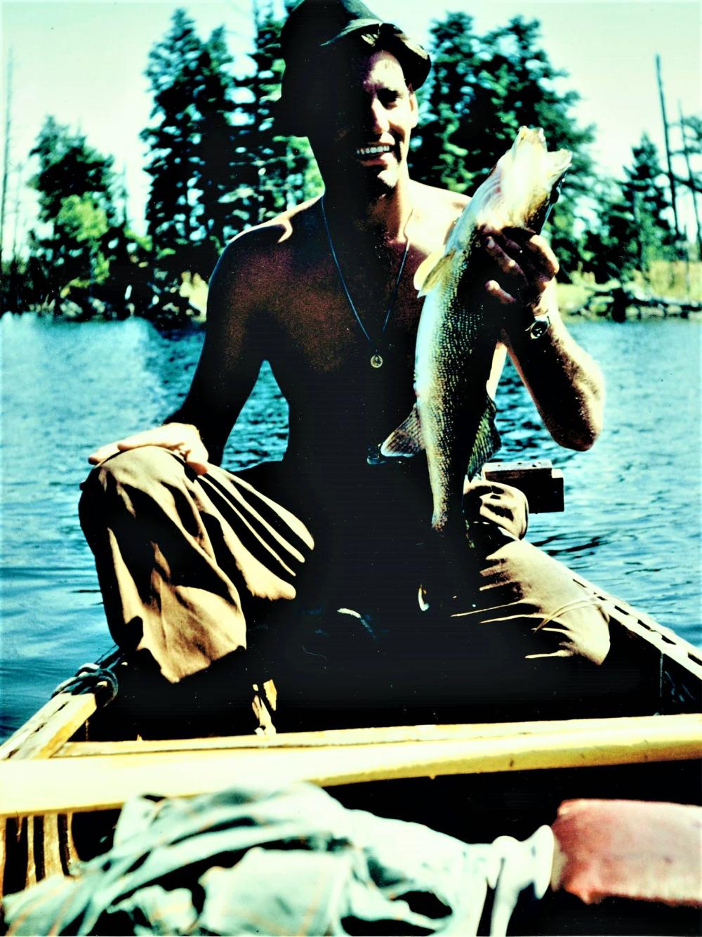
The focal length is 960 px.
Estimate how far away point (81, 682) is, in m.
2.836
